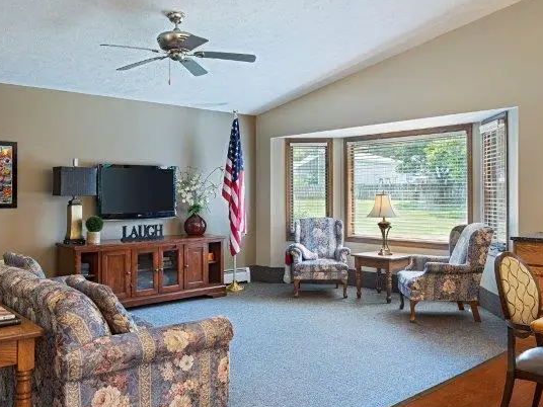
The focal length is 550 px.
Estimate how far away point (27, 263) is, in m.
3.713
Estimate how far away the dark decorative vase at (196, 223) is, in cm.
698.8
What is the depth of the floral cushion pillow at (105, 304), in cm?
267.0
